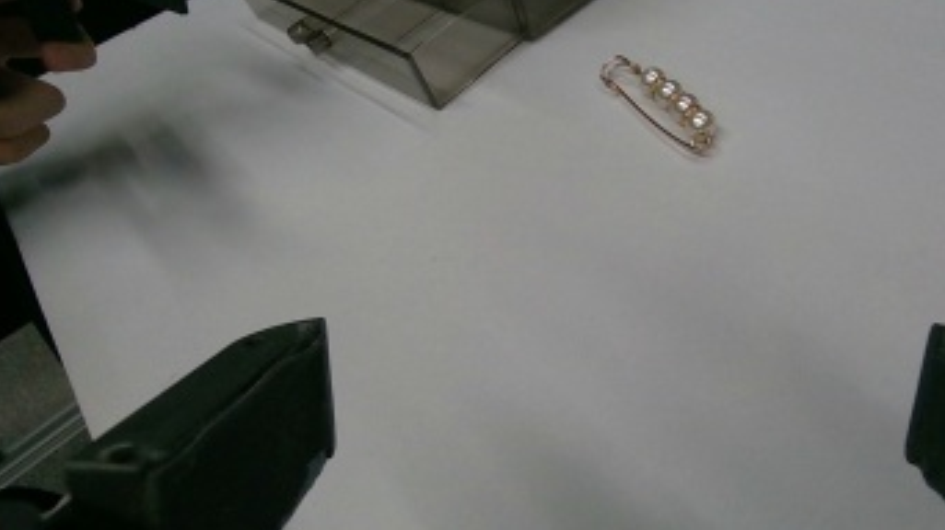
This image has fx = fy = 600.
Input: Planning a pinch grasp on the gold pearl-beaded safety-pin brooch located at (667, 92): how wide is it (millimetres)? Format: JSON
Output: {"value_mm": 18}
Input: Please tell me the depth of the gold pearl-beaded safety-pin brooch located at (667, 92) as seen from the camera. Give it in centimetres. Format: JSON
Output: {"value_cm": 24.5}
